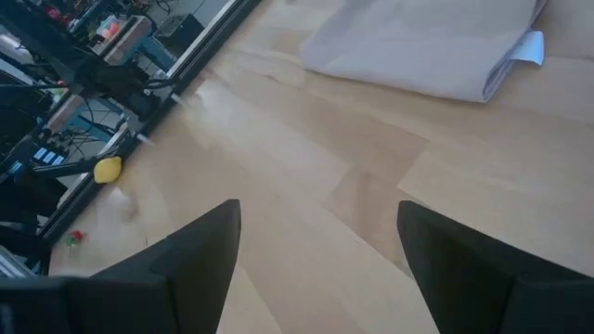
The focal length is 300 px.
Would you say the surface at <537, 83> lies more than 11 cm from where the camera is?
Yes
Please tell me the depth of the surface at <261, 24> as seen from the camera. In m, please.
I'd estimate 0.592 m.
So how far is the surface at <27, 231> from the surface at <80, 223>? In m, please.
It's about 0.102 m.
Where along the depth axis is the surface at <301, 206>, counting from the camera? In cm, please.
28.4 cm.
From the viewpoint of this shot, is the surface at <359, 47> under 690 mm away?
Yes
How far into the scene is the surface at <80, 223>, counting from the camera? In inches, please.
Estimated at 23.8 in.
